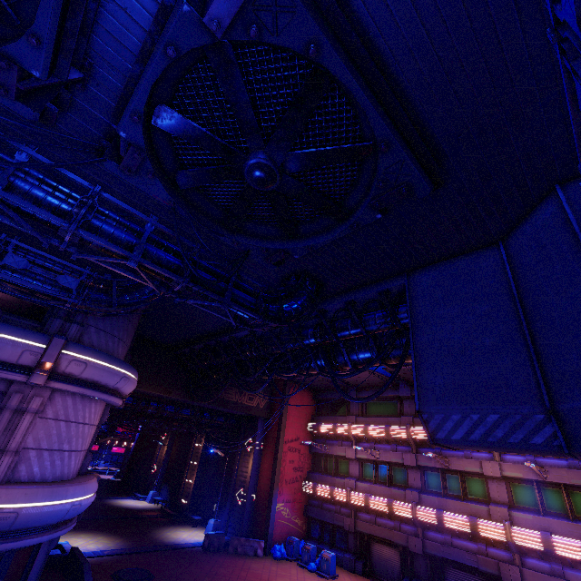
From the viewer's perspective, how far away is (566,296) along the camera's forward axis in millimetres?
6102

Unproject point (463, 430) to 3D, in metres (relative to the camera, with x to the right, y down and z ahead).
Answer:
(4.48, 3.63, 7.52)

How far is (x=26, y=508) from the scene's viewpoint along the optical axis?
9.22 meters

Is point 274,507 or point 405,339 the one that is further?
point 274,507

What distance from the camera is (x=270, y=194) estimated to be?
6.79 meters

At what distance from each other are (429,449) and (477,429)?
52.4 feet

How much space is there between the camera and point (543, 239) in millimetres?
6887

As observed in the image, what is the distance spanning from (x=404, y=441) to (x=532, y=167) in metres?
21.2

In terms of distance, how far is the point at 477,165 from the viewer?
646cm

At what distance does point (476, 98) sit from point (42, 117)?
8259 mm

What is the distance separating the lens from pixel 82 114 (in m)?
6.54

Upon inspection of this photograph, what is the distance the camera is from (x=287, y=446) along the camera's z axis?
25.3 meters

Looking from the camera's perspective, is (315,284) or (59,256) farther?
(59,256)

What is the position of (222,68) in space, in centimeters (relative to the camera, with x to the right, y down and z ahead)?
(-108, -353, 462)

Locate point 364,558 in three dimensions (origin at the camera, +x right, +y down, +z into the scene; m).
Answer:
(5.24, 18.99, 20.56)

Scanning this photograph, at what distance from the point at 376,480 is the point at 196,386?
1562 centimetres

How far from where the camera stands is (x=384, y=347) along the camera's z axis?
12.1 m

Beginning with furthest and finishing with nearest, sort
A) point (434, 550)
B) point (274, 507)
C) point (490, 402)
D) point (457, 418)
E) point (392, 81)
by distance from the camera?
point (274, 507), point (434, 550), point (457, 418), point (490, 402), point (392, 81)

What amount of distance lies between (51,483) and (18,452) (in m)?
1.64

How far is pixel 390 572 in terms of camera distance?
756 inches

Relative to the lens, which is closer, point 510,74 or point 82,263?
point 510,74

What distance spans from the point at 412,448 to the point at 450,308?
55.3 feet

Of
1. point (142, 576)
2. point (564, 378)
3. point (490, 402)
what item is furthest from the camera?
point (142, 576)
